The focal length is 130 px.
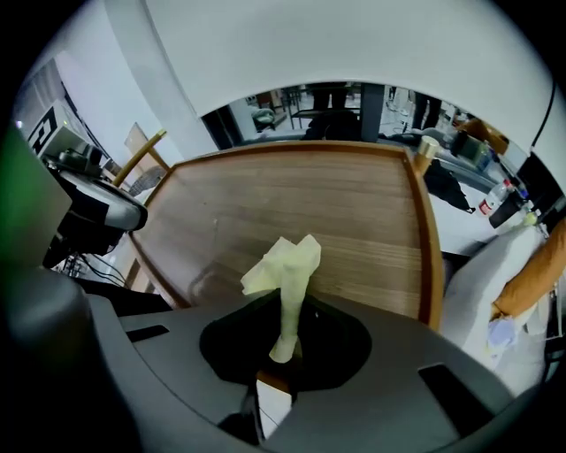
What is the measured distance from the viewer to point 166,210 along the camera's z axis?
9.99 inches

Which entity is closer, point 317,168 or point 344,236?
point 344,236

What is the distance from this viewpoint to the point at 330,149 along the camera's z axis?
0.193m

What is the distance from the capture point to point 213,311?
57mm

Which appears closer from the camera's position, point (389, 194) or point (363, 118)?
point (389, 194)

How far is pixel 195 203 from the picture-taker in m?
0.226

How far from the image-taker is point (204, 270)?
14.8 centimetres

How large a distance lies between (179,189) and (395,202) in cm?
42.9

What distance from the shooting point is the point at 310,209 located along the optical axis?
151 mm

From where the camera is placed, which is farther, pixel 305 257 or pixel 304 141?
pixel 304 141

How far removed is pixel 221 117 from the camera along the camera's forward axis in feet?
2.353

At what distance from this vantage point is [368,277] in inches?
3.93

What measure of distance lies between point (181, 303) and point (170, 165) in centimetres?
109.5

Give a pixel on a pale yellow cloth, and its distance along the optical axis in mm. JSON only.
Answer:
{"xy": [285, 261], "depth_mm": 128}

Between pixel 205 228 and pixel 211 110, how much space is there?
30.05 inches

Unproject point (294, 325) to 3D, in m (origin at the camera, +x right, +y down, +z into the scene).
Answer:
(0.004, 0.077, 0.090)

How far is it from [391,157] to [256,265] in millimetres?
239

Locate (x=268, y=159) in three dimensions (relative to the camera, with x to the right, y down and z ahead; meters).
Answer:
(-0.036, -0.120, 0.226)
